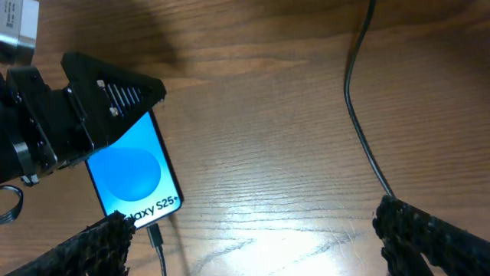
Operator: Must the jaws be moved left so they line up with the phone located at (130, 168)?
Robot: Yep
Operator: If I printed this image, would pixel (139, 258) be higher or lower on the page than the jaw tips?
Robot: Lower
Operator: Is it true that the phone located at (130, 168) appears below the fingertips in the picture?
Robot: Nope
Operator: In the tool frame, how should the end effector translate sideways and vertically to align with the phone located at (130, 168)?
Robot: 12.9 cm left / 7.8 cm down
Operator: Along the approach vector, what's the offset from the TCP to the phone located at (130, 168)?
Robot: 16.8 cm
